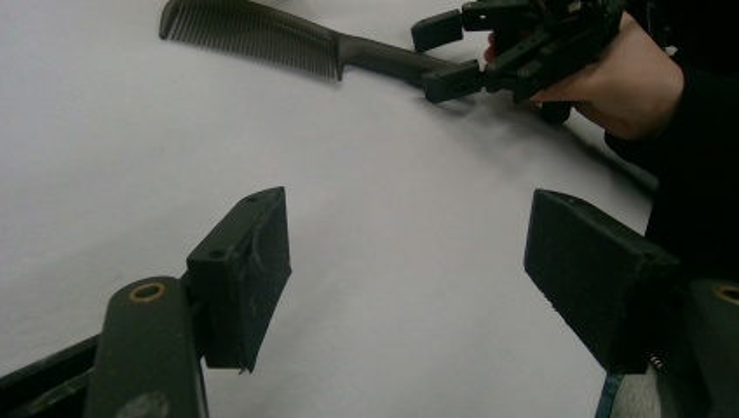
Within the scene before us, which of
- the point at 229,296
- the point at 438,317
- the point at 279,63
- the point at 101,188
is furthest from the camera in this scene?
the point at 279,63

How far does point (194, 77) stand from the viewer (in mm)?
202

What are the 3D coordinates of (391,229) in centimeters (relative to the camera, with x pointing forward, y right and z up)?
(19.9, 1.1, -1.0)

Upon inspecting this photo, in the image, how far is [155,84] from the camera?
188 millimetres

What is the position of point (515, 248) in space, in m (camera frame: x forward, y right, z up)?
(0.230, 0.088, -0.024)

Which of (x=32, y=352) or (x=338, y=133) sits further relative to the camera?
(x=338, y=133)

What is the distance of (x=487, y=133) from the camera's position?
0.289 meters

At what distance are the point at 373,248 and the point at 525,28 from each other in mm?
214

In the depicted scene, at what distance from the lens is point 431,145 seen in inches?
9.94

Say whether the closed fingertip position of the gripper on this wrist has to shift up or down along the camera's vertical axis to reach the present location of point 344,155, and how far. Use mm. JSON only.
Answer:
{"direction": "up", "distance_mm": 32}

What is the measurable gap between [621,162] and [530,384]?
270mm

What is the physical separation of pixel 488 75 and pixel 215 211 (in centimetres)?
19.3

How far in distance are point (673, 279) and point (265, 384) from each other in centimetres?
12.5

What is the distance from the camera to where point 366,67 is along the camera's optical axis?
266mm

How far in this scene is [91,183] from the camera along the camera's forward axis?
149 mm

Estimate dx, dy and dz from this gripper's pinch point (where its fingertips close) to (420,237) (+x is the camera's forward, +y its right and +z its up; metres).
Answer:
(0.092, 0.018, -0.013)

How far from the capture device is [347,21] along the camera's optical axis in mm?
298

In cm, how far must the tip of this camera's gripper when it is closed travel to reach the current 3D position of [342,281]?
7.0

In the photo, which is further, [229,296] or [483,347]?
[483,347]

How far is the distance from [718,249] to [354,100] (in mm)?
322

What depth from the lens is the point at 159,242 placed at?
14.7cm

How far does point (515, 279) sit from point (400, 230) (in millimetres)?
74

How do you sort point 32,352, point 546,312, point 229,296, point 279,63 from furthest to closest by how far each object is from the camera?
point 279,63
point 546,312
point 32,352
point 229,296

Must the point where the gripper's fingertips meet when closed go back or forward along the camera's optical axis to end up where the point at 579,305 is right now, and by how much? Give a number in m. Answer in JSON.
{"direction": "back", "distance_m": 0.028}

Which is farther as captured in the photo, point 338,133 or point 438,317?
point 338,133

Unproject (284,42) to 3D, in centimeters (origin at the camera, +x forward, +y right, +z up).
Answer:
(24.3, -5.5, 10.7)

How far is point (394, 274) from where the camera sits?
18.4cm
